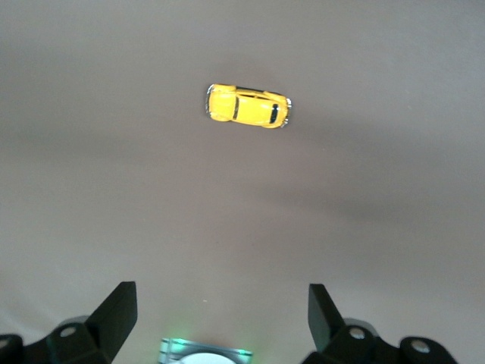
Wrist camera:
**Question:** The yellow beetle car less wide than 10 cm? (Y/N)
**Answer:** Y.

**Question:** What's the distance to the yellow beetle car from the camera position, in centimeters? Digits only.
**Answer:** 37.7

**Question:** How long is the yellow beetle car at its longest point, in centimeters? Digits only.
**Answer:** 11.2

